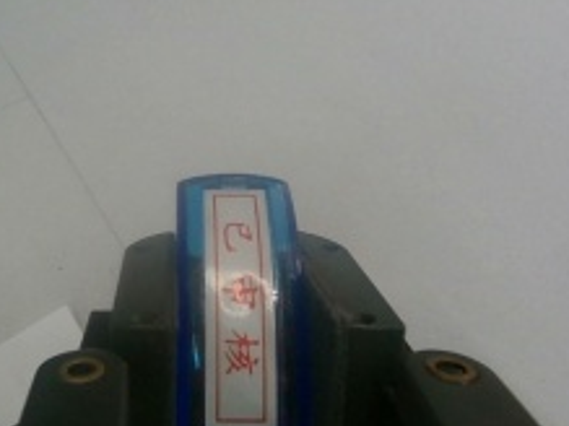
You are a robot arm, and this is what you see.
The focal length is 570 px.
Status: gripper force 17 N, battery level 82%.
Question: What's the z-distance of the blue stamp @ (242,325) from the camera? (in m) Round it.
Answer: 0.08

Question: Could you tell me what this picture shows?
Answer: A black gripper holds a translucent blue plastic object with a white label bearing red Chinese characters, above a plain pale surface.

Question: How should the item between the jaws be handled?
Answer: Grip it firmly but gently by its sides so the plastic doesn't crack or slip.

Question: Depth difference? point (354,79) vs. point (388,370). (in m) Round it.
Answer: 0.17

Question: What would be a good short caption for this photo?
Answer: Gripper holding a labelled blue object

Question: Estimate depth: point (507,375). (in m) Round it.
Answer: 0.19

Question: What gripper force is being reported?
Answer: The reported gripper force is 17 N.

